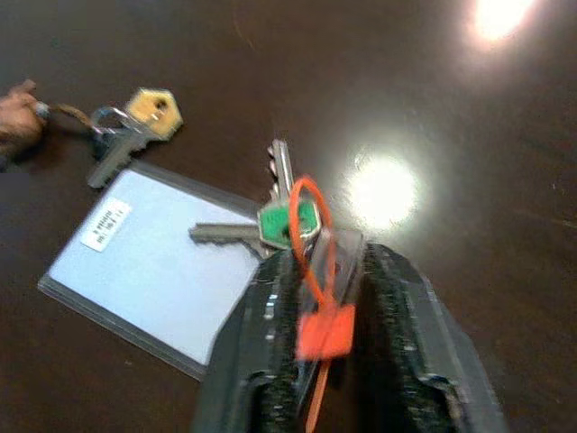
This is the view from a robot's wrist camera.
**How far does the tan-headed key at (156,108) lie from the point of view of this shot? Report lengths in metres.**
0.154 metres

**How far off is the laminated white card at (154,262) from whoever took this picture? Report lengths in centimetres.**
13.4 centimetres

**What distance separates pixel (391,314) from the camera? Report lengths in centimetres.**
7.9 centimetres

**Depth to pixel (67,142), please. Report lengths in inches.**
6.4 inches

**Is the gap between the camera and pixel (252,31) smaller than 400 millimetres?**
Yep

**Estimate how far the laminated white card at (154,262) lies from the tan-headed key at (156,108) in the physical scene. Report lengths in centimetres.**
6.6 centimetres

